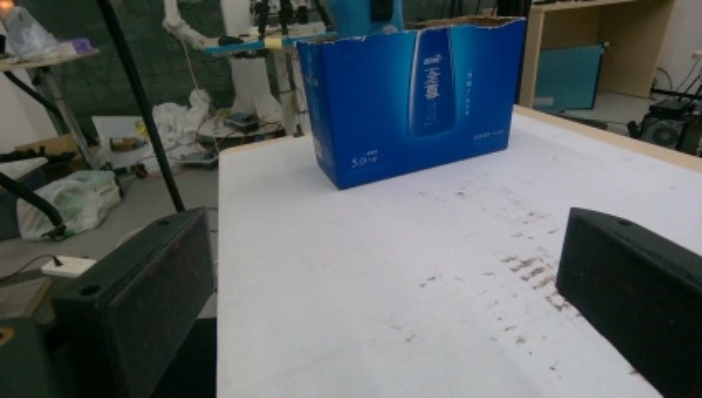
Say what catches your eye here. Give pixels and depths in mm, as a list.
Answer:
- box (414, 100): 413 mm

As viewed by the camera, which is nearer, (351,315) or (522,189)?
(351,315)

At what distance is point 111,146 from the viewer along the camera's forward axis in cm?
264.1

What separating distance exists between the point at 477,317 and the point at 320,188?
0.254 metres

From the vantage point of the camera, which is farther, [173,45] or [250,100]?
[173,45]

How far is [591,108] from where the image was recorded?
8.362 feet

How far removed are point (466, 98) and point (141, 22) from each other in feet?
10.740

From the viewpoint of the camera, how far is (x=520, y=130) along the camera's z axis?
0.559m

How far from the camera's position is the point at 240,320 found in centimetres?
26.4

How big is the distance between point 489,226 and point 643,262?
285mm

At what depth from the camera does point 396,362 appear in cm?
22.0

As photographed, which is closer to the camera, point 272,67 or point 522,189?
point 522,189

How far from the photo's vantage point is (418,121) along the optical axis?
426mm

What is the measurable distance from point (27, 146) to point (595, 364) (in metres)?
3.349

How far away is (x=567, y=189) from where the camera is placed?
0.381 meters

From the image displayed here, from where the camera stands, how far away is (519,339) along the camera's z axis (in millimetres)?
226

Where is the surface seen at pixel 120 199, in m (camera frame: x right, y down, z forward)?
(-1.359, 0.009, 2.110)

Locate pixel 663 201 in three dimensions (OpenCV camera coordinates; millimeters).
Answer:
(302, 3, 344)
